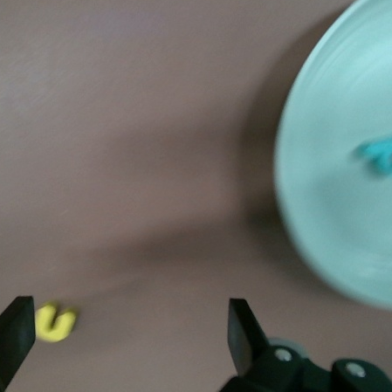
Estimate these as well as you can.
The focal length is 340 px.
Prompt: Distance and direction, both horizontal and vertical, from the gripper's aim to the teal letter near [390, 156], in cm? Use a full sentence.
Response: The lateral and vertical move bringing the gripper in line with the teal letter near [390, 156] is 15.5 cm right and 7.1 cm up.

Prompt: how far is the teal letter near [390, 156] in front of gripper along the direction its pointing
(Unit: cm) Use a full sentence.
Response: The remaining forward travel before the fingers are even with the teal letter near [390, 156] is 4.9 cm.

